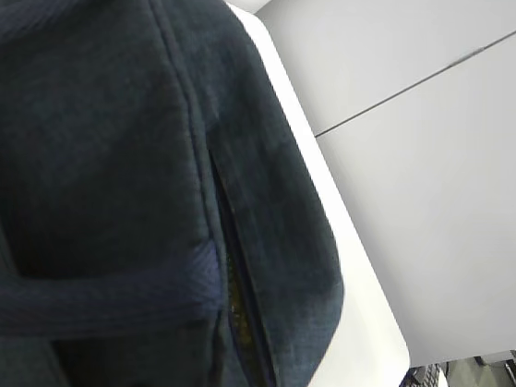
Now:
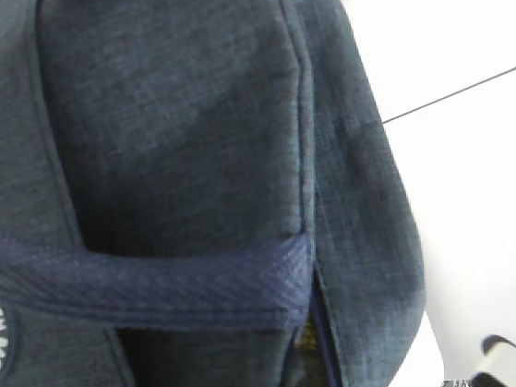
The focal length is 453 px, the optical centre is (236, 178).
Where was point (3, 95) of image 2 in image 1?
out of view
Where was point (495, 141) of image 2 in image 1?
[440, 136]
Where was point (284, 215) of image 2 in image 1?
[193, 227]
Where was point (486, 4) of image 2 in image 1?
[418, 9]
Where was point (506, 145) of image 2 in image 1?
[450, 139]
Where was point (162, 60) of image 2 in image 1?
[77, 104]
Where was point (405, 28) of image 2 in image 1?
[348, 37]
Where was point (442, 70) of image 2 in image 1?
[386, 74]
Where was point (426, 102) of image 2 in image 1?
[374, 105]
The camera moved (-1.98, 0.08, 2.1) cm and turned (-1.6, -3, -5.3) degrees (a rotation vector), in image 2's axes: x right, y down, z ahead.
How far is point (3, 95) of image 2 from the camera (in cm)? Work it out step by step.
Same point in image 1: out of view, so can't triangulate
Estimated depth ~ 14.2 cm
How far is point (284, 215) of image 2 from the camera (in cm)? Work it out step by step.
Same point in image 1: (193, 227)
Lens distortion: small
With the camera's turn undone = (193, 227) rotated by (1.6, 3, 5.3) degrees = (213, 211)
Disparity in x = 213 - 284 = -71 px
Pixels from centre = 213 - 236 = -23 px
Depth = (focal length * move right - pixels from centre * move ahead) / disparity = (453 * (-1.98) - (-23) * 2.1) / (-71) = (-896.94 - (-48.3)) / (-71) = -848.64 / (-71) = 12.0 cm
